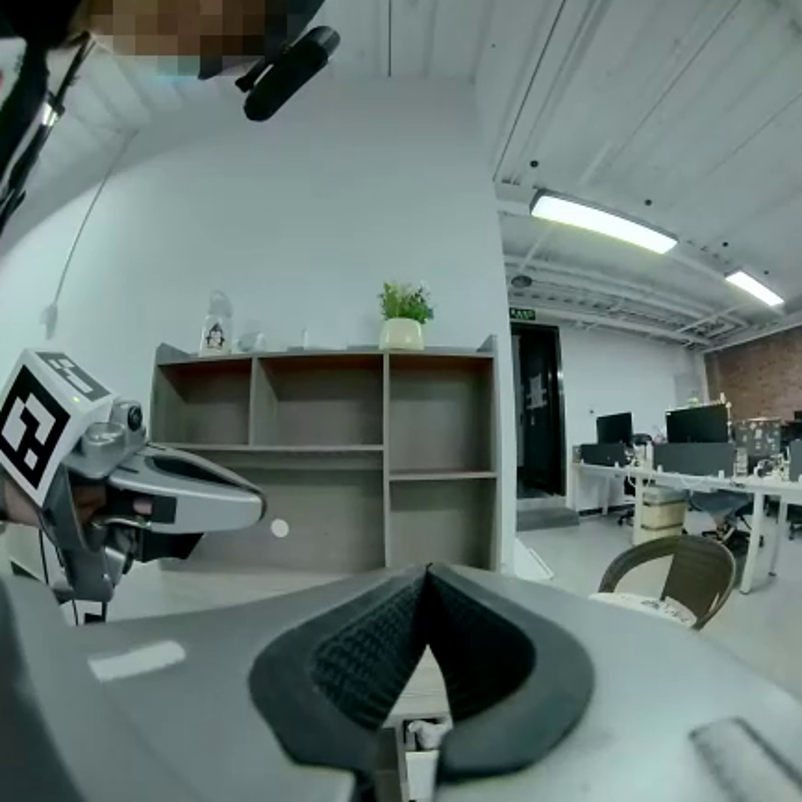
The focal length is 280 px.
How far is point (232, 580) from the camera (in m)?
0.563
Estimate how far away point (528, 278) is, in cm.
229.6
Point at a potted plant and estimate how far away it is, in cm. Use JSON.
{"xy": [404, 302], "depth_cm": 60.7}
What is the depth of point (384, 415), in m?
0.609
